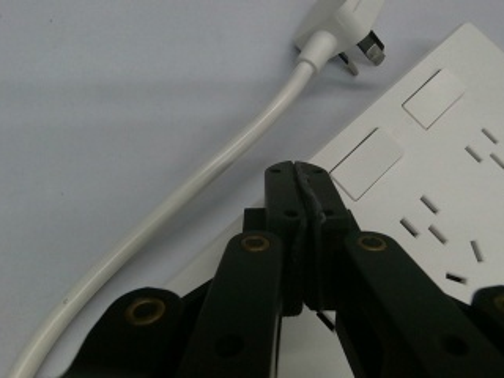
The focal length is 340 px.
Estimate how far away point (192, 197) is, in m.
0.119
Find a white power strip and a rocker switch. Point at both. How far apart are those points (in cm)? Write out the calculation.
White power strip: at (470, 166), depth ~ 13.3 cm
Rocker switch: at (367, 163), depth ~ 12.5 cm
Difference across the image ~ 4.2 cm
Depth difference = 13.3 - 12.5 = 0.8 cm
Distance = sqrt(difference across the image**2 + depth difference**2) = sqrt(4.2**2 + 0.8**2) = 4.3 cm
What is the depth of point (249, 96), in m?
0.154
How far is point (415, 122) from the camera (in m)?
0.134
